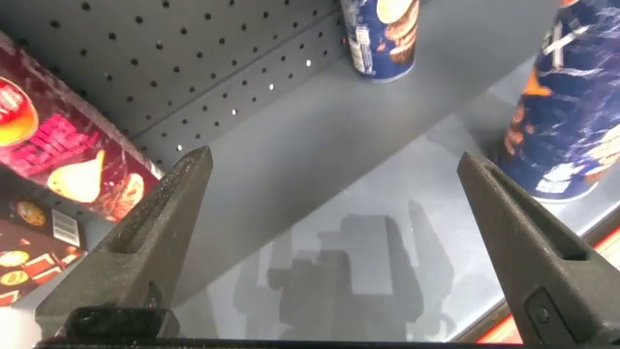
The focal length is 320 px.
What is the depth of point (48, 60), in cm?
24.1
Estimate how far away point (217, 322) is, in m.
0.251
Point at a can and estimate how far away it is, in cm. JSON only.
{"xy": [380, 19], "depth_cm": 28.5}
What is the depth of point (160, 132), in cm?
32.7
